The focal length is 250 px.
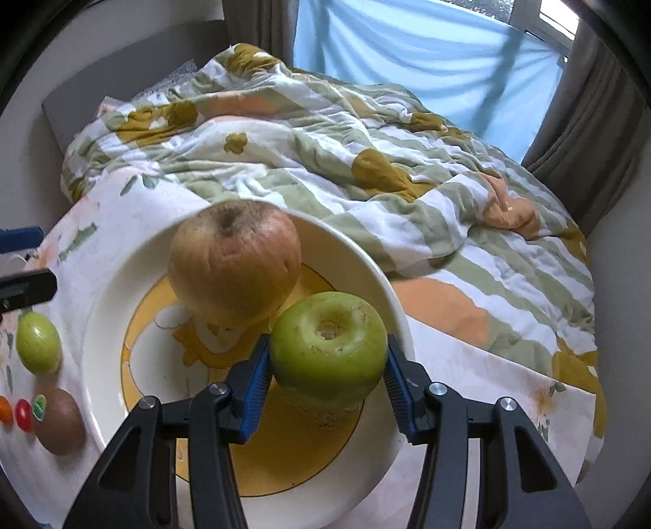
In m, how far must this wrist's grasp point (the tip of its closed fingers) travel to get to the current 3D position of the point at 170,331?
0.104

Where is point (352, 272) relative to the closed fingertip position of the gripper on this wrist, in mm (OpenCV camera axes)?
(14, -40, 18)

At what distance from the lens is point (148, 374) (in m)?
0.122

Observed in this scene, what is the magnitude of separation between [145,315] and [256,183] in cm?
41.2

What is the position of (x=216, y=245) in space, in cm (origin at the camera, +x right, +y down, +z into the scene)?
(-4.7, -1.4, 9.9)

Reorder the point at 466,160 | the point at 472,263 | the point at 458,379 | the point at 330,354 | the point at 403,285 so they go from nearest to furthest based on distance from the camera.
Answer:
the point at 330,354 < the point at 458,379 < the point at 403,285 < the point at 472,263 < the point at 466,160

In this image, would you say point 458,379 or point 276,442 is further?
point 458,379

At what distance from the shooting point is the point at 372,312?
106 mm

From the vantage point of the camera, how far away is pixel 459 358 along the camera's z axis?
0.534 ft

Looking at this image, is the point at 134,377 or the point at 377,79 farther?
the point at 377,79

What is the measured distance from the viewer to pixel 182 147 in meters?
0.545

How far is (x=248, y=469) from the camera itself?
102mm

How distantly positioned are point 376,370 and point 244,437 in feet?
0.183

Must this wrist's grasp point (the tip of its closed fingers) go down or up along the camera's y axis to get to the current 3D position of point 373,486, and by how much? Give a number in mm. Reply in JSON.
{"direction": "down", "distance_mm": 58}

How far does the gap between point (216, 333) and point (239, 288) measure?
59 mm

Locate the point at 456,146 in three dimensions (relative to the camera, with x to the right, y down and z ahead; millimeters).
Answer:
(413, -418, 633)

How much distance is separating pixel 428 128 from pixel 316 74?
0.621m

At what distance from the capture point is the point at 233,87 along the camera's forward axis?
654 mm

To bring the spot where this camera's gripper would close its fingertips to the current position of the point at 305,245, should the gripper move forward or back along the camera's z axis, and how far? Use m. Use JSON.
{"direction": "forward", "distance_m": 0.031}

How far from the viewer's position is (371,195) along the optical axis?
469 millimetres

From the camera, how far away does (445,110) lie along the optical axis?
899mm

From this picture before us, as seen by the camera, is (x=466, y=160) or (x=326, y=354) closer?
(x=326, y=354)

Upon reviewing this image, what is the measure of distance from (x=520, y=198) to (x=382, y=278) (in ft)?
2.277

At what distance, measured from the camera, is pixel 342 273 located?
15.2 cm

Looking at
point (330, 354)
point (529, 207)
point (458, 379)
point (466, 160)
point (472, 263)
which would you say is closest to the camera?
point (330, 354)

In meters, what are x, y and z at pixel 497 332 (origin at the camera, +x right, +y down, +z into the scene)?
(0.258, 0.081, 0.306)

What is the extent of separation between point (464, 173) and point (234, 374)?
624 millimetres
